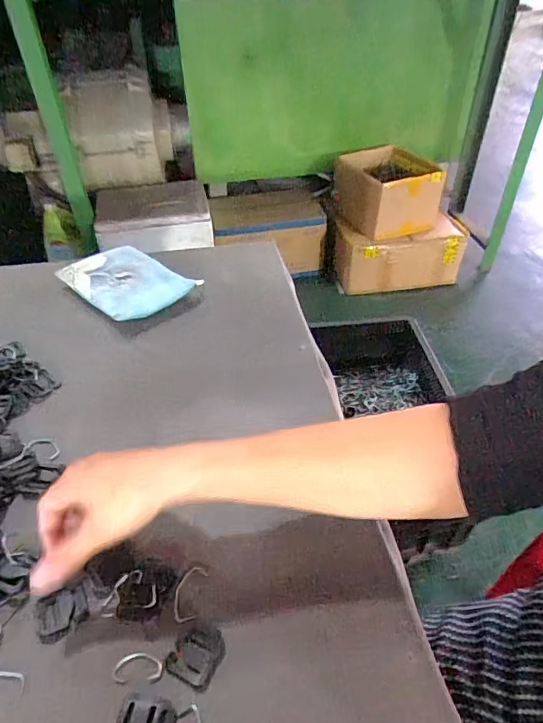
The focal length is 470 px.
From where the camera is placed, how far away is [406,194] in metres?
1.47

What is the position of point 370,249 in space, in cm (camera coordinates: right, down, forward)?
(32.2, -36.7, 153.9)

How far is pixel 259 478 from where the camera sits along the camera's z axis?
0.33m

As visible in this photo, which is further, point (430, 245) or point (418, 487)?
point (430, 245)

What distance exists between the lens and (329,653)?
1.055 feet

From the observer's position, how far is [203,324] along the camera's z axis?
59.9cm

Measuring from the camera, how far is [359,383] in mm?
808

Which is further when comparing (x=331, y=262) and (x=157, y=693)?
(x=331, y=262)

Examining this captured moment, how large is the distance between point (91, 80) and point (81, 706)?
1.64 metres

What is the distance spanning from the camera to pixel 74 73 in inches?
56.58

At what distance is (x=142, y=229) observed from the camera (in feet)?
5.08

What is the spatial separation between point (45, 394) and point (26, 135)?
160.8 cm

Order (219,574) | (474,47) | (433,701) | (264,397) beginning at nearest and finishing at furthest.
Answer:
(433,701) → (219,574) → (264,397) → (474,47)

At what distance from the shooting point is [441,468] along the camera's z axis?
0.33 meters

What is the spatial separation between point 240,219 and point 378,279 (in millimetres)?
537

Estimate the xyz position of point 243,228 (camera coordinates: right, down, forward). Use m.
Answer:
(-0.103, -0.482, 1.707)

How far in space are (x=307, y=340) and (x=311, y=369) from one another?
45mm

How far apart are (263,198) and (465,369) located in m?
0.92

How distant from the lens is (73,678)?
31.0 centimetres

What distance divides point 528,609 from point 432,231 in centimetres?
136.6

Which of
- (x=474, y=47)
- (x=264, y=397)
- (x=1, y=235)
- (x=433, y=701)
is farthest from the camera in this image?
(x=1, y=235)

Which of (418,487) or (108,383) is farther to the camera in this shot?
(108,383)

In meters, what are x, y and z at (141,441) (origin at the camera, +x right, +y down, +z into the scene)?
(-0.132, 0.082, 0.481)
